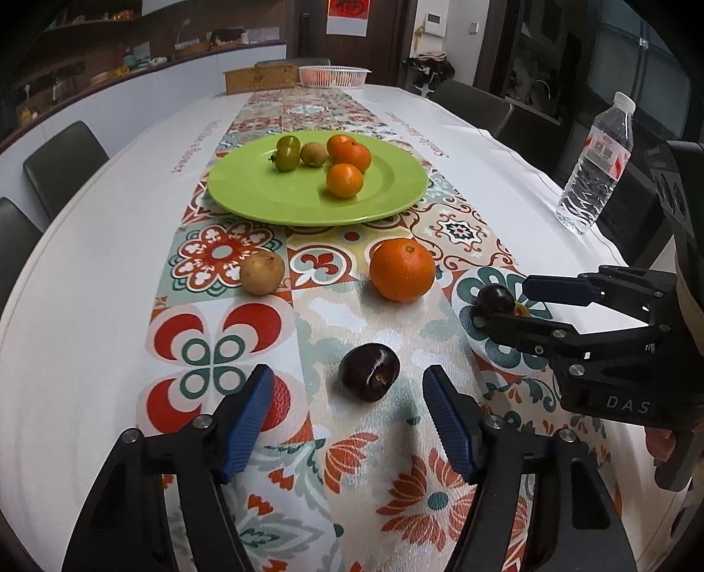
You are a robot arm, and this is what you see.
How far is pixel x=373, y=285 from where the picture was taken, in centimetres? about 17.4 cm
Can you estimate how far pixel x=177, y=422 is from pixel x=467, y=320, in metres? about 0.181 m
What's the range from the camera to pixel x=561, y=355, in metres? about 0.092 m
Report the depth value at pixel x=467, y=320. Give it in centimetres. about 16.3 cm
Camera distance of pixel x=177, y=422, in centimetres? about 10.9 cm
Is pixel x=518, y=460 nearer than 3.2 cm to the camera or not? no
